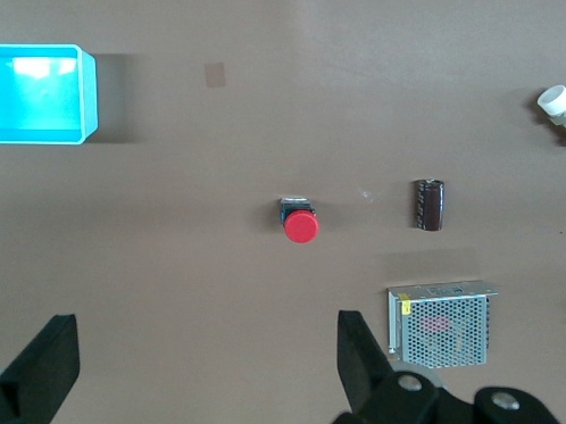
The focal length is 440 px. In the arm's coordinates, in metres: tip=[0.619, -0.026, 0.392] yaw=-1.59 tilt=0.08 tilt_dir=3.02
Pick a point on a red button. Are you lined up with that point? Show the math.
Red button: pixel (301, 224)
Going straight down, the gripper lands at: (233, 151)
Error right in the picture: about 0.080 m
Error up in the picture: about -0.077 m
Picture right, in the arm's axes = (cos(yaw), sin(yaw)) = (cos(-1.59), sin(-1.59)) = (-0.019, -1.000)
Picture up, in the arm's axes = (-sin(yaw), cos(yaw)) = (1.000, -0.019)
Move = error right * picture right + error up * picture up = 0.080 * (-0.019, -1.000) + (-0.077) * (1.000, -0.019) = (-0.079, -0.079) m
Target = tip + move = (0.619, -0.026) + (-0.079, -0.079) = (0.540, -0.105) m
Distance to move = sqrt((-0.079)^2 + (-0.079)^2) = 0.112 m
Lined up (within 0.02 m)? 0.112 >= 0.02, so no
